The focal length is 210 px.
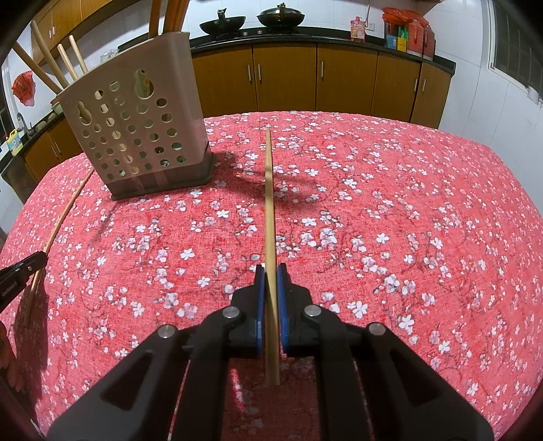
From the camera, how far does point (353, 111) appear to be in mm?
1237

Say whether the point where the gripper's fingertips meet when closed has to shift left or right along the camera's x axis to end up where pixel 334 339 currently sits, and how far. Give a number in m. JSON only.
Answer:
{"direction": "right", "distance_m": 0.021}

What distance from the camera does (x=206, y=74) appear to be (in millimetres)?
986

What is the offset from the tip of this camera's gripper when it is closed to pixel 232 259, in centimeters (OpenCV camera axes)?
(-2.8, -1.0, 1.2)

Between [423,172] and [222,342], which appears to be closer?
[222,342]

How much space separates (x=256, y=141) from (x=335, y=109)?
1.281 m

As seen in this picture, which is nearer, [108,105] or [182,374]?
[182,374]

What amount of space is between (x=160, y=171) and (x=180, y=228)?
0.065m

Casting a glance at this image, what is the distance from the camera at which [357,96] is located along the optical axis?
3.758ft

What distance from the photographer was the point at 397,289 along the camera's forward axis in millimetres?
116

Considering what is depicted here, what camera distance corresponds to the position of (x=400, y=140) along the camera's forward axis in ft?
0.817

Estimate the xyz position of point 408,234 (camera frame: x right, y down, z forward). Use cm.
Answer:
(11.3, 1.1, 14.4)

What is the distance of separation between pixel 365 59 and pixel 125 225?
1.491 metres

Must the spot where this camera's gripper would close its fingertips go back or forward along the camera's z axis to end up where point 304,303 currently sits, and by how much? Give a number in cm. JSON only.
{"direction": "back", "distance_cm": 4.3}

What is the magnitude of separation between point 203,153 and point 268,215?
0.093m

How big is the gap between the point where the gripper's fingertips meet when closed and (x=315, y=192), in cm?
8.9

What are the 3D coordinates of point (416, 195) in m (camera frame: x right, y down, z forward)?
(0.148, -0.026, 0.174)

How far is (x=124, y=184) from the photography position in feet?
0.600

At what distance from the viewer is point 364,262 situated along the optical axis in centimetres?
13.3

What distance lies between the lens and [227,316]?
0.245 feet

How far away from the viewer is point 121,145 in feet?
0.485

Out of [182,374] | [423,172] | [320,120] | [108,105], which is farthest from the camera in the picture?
[320,120]

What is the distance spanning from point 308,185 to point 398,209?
8.7 centimetres

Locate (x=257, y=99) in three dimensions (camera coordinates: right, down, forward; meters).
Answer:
(-0.087, -0.774, 1.161)

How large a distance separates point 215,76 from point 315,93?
0.637m

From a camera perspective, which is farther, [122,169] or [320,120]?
[320,120]

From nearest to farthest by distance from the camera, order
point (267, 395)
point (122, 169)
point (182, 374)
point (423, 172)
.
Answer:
point (182, 374)
point (267, 395)
point (122, 169)
point (423, 172)
